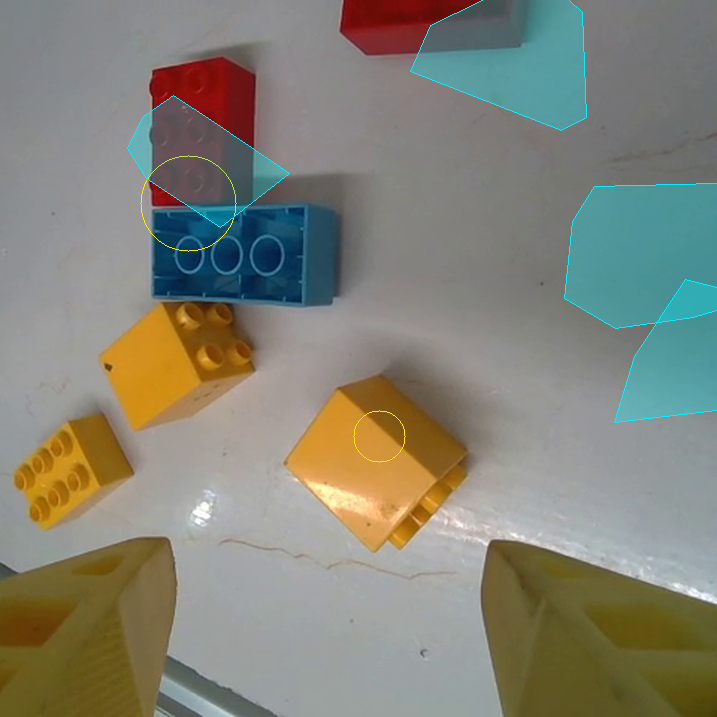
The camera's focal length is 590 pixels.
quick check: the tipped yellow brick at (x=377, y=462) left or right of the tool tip From what I can see, right.
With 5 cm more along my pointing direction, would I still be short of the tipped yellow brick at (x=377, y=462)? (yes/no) yes
